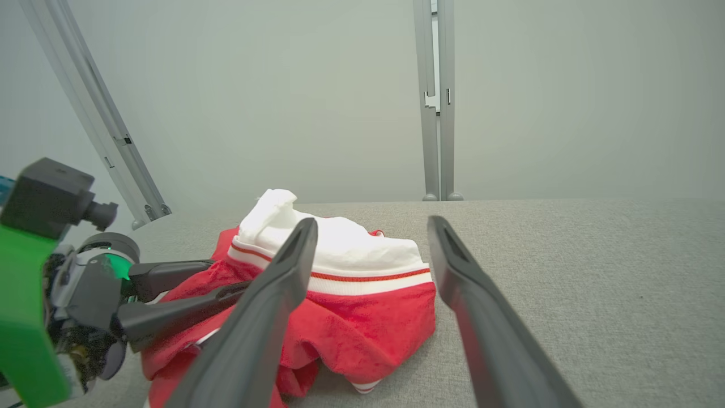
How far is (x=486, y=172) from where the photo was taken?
705 millimetres

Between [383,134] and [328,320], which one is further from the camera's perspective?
[383,134]

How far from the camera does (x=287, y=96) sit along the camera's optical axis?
73.9 cm

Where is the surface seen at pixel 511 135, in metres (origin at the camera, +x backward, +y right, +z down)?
(-0.649, 0.346, -0.159)

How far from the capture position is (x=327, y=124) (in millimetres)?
748

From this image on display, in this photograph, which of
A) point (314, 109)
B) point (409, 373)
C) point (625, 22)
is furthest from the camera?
point (314, 109)

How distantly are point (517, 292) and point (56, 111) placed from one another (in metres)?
1.118

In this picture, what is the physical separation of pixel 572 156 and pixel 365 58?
20.88 inches

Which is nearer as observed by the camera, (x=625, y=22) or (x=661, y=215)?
(x=661, y=215)

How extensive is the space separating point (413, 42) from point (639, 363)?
638mm

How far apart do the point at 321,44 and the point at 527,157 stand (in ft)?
1.829

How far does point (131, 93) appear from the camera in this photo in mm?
853

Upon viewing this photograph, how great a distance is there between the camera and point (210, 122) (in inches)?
32.77

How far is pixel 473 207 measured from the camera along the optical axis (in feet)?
1.409

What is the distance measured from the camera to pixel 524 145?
2.139 feet

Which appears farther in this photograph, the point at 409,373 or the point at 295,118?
the point at 295,118

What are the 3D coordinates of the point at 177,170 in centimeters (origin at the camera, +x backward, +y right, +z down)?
(-95.4, -63.9, -11.2)

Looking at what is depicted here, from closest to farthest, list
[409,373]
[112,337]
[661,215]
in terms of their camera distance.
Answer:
[112,337], [409,373], [661,215]

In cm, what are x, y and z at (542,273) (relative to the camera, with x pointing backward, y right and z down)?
(-27.6, 17.9, 7.0)

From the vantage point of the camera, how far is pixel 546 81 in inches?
22.88

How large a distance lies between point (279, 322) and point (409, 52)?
2.212 ft

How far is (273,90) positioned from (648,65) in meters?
0.827

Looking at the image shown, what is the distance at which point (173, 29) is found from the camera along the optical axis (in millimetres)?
726
